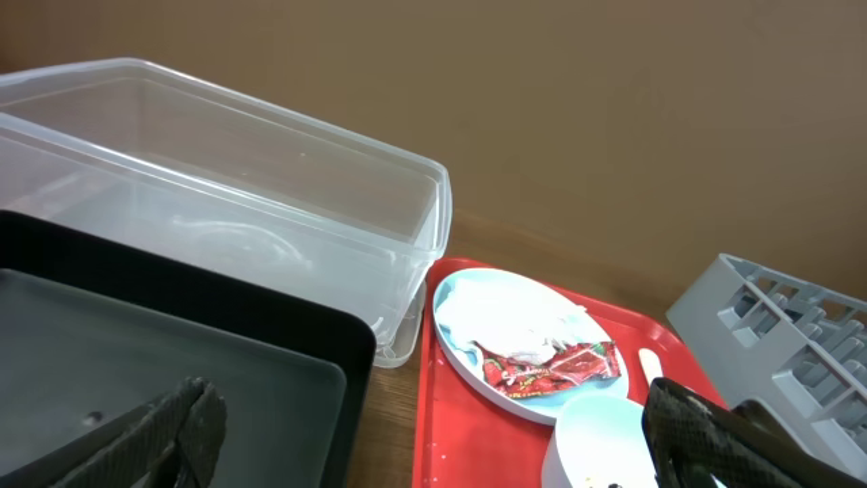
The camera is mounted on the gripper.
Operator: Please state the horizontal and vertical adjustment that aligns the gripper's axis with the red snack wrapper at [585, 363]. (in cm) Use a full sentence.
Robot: It's 12.9 cm to the right and 18.2 cm down in the gripper's frame.
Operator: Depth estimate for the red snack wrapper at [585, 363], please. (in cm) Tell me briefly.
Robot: The red snack wrapper sits about 37.2 cm away.
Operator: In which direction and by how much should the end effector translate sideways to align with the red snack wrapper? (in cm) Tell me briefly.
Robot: 12.9 cm to the right, more or less.
